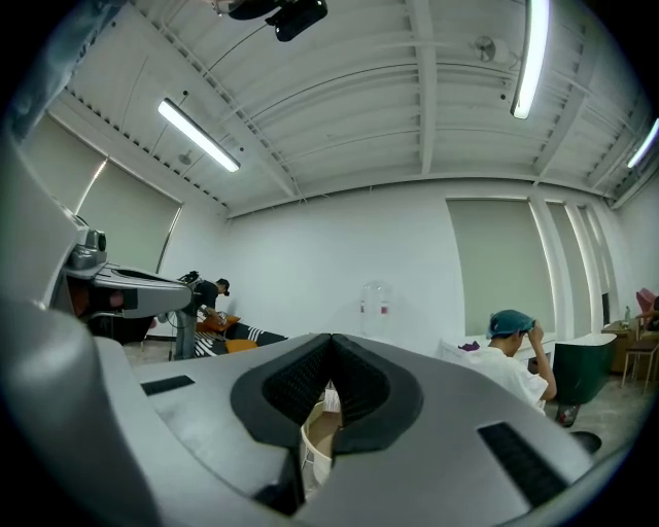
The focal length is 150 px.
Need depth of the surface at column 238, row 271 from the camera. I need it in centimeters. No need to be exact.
270 centimeters

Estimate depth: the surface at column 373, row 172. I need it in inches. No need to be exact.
78 inches

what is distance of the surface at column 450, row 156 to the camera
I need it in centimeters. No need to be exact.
148 centimeters

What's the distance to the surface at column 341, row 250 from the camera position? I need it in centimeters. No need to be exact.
200 centimeters

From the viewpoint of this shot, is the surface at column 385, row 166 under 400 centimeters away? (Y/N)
Y

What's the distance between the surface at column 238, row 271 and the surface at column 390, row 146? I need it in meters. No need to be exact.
3.17 meters

